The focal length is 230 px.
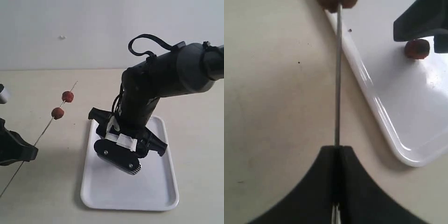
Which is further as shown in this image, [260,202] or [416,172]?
[416,172]

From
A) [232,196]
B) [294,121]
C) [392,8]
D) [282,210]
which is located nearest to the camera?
[282,210]

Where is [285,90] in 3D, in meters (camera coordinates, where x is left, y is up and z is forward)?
(0.048, 0.021, 0.221)

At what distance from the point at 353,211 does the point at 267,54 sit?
7.56 inches

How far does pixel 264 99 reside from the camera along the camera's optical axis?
0.700ft

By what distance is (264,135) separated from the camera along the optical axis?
0.21 meters

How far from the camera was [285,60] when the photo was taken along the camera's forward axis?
0.23 meters

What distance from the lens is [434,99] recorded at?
0.902 feet

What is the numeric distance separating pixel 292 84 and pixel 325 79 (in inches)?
1.36

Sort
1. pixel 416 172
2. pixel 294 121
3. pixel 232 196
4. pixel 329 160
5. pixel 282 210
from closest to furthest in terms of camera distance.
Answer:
pixel 282 210
pixel 329 160
pixel 232 196
pixel 294 121
pixel 416 172

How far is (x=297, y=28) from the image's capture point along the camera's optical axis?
23.8 centimetres

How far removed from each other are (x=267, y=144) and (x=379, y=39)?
0.560ft

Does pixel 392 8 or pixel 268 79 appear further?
pixel 392 8

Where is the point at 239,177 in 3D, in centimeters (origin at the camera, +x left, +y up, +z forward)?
(8.0, -5.4, 19.5)

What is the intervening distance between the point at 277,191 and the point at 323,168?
12.8 cm

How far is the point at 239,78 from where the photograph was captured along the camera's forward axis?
210mm

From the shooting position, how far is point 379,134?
0.24 m

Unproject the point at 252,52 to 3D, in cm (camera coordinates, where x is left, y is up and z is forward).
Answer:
(8.0, 5.7, 21.9)

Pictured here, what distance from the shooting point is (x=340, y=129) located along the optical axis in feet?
0.76

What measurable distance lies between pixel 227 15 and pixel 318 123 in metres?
0.14

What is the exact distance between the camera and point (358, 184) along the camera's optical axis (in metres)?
0.08

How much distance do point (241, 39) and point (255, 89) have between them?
51mm

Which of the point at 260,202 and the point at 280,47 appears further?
the point at 280,47
